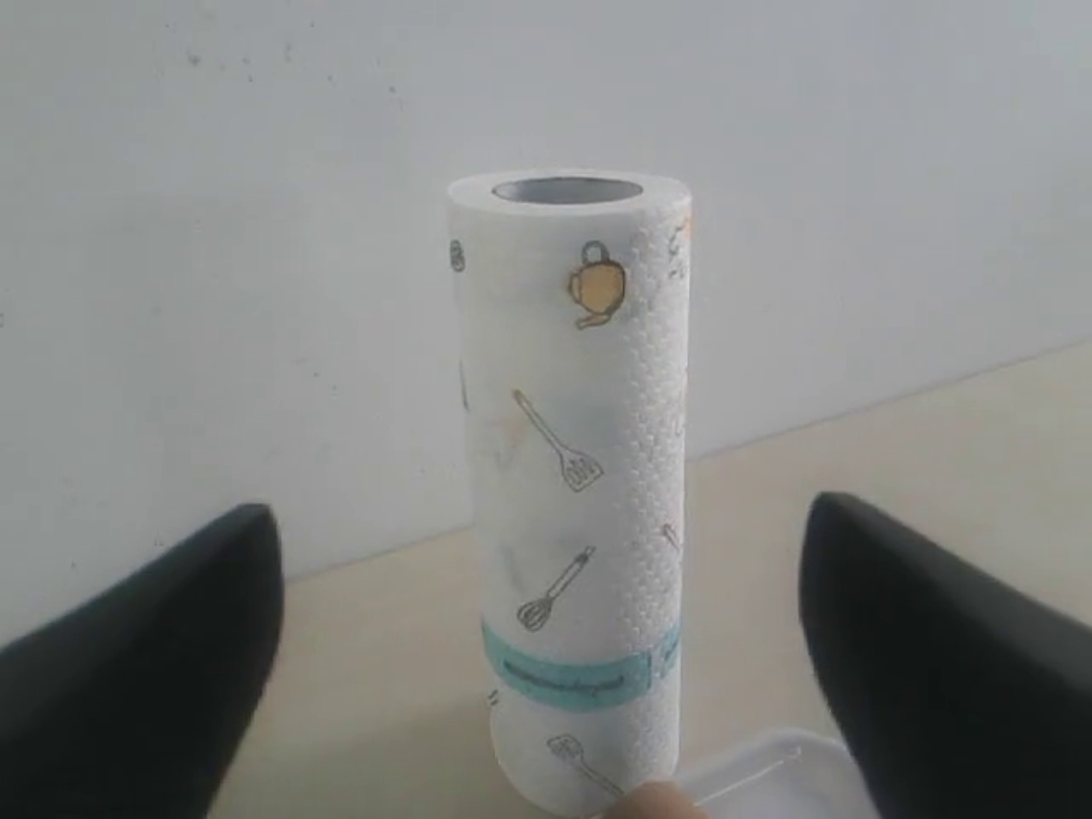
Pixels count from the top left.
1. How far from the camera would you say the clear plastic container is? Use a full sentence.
The clear plastic container is at a depth of 349 mm.
